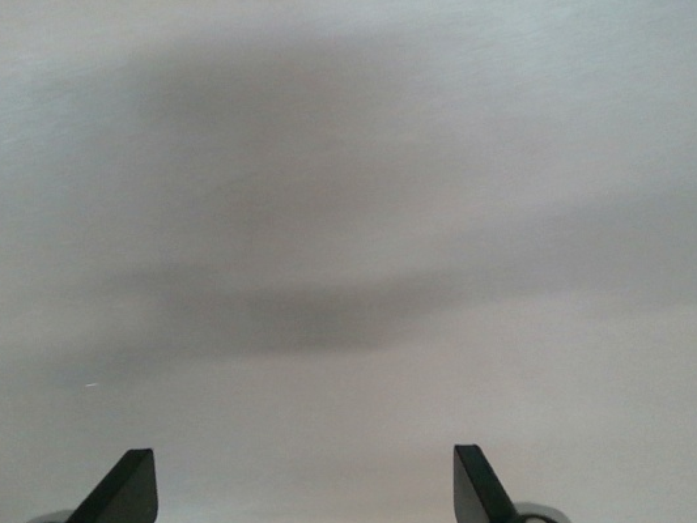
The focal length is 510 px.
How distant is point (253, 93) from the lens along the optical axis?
0.209m

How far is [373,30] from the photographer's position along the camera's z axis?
196 millimetres

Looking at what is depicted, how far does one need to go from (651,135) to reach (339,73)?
0.423 feet

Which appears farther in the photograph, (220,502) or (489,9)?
(220,502)

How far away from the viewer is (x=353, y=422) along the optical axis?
0.909 feet

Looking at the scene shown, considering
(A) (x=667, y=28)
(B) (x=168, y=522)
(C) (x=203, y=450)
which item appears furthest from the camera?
(B) (x=168, y=522)

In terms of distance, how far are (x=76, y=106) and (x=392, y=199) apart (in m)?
0.142

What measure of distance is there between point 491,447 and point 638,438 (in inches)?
3.06

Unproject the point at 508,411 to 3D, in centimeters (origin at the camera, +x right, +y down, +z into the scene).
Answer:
(8.5, 8.0, 26.8)

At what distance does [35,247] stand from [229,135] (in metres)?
0.116

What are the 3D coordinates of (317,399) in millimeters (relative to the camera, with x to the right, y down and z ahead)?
(-17, 75, 272)

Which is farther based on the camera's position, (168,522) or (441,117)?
(168,522)

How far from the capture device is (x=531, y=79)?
20.1cm

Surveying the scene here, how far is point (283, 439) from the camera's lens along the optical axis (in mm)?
285

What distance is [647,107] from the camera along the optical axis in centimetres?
20.3

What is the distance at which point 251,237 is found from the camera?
0.772ft

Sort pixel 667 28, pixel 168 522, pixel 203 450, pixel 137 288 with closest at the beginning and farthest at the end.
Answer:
pixel 667 28
pixel 137 288
pixel 203 450
pixel 168 522

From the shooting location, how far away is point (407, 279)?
0.788 feet

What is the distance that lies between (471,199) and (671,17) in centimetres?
9.7

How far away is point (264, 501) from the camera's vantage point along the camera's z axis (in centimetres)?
30.5

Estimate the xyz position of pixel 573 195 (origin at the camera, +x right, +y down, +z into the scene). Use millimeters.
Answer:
(97, -28, 219)

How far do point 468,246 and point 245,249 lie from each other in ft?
0.340

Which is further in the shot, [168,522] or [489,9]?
[168,522]
